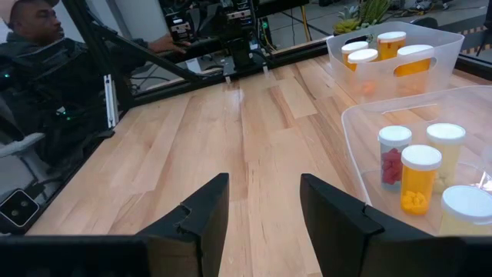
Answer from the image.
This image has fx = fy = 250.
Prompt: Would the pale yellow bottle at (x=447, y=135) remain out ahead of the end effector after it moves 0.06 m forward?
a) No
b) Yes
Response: b

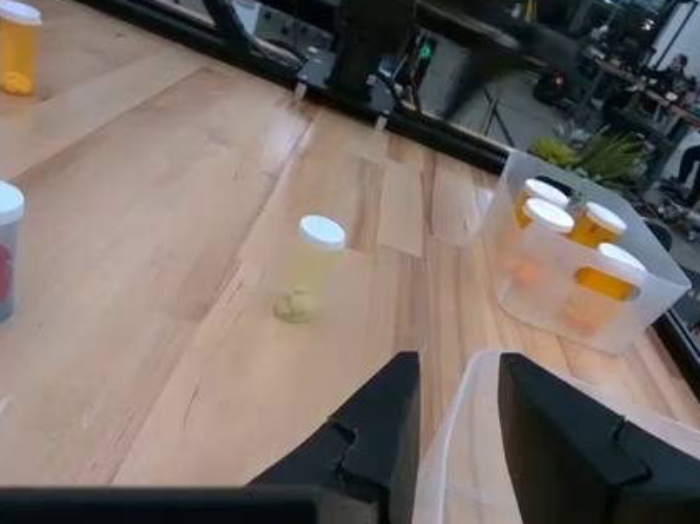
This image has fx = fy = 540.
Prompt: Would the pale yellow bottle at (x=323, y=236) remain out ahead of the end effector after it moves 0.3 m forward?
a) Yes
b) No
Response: b

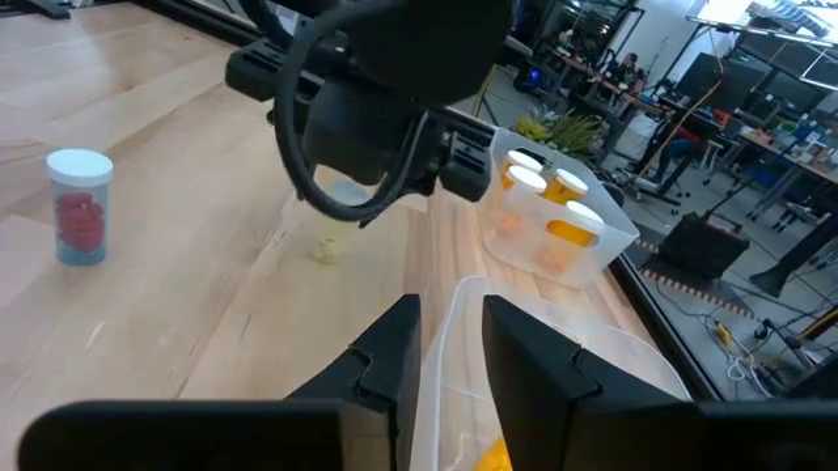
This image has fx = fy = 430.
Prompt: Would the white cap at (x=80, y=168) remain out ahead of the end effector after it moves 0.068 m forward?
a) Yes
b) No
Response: a

